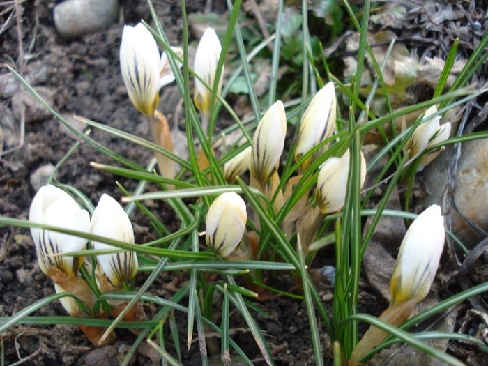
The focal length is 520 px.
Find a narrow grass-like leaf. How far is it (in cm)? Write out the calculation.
Location: (310, 307)
Edges: (298, 238), (320, 364)
Size in pixels = sqrt((320 - 298)^2 + (364 - 238)^2) = 128 px
Physical size: about 4.5 cm
Distance from the camera = focal length * physical size / size in pixels = 520 * 4.5 / 128 = 18.3 cm
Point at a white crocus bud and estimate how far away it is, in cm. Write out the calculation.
Location: (418, 257)
Edges: (401, 302), (436, 205)
Size in pixels = sqrt((436 - 401)^2 + (302 - 205)^2) = 103 px
Physical size: about 3.6 cm
Distance from the camera = focal length * physical size / size in pixels = 520 * 3.6 / 103 = 18.2 cm
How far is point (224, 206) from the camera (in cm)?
18.5
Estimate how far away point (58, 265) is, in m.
0.20
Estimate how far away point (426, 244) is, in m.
0.18
